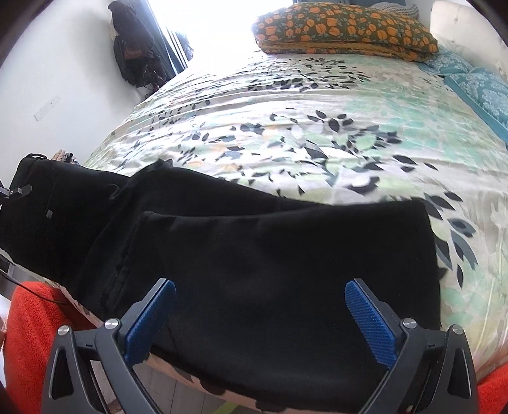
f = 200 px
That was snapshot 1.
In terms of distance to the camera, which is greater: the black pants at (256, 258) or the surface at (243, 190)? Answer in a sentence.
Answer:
Seen from the camera, of the black pants at (256, 258) and the surface at (243, 190) the further one is the surface at (243, 190).
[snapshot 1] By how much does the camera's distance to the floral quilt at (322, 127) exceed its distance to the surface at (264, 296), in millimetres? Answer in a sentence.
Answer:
The depth gap between the surface at (264, 296) and the farther floral quilt at (322, 127) is 163 millimetres.
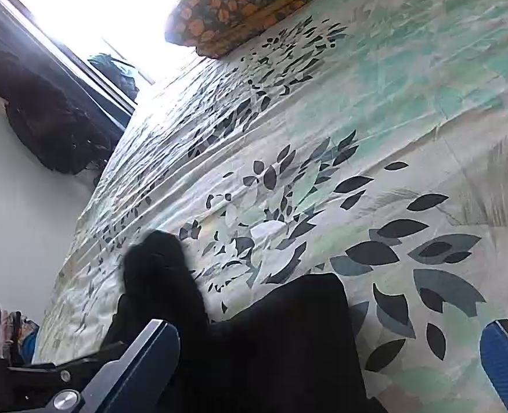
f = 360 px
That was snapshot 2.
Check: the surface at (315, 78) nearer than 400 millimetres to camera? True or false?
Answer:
false
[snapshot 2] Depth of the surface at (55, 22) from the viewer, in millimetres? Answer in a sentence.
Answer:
The depth of the surface at (55, 22) is 2676 millimetres.
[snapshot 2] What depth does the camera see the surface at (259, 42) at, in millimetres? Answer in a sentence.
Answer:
The surface at (259, 42) sits 953 millimetres from the camera.
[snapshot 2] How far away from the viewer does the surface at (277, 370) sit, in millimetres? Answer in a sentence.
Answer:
The camera is separated from the surface at (277, 370) by 218 millimetres.
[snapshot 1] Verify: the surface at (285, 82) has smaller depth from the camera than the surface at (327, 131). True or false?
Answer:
false
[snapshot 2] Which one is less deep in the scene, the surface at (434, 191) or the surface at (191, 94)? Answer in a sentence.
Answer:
Between the surface at (434, 191) and the surface at (191, 94), the lens is nearest to the surface at (434, 191).
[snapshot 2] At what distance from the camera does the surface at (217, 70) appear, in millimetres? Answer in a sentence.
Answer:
The surface at (217, 70) appears at a camera distance of 1043 millimetres.
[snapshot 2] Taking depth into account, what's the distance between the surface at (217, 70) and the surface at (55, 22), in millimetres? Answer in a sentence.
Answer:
The surface at (217, 70) and the surface at (55, 22) sit about 2780 millimetres from each other.
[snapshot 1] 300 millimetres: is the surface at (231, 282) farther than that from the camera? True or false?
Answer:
false
